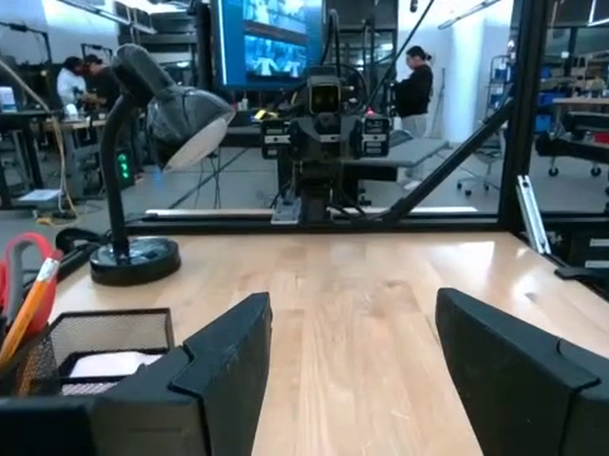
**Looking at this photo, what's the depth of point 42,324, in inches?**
10.9 in

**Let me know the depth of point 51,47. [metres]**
5.033 m

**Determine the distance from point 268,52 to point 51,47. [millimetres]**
4875 mm

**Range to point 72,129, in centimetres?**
433.6 cm

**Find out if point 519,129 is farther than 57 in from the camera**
no

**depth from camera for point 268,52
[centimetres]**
147.8 cm

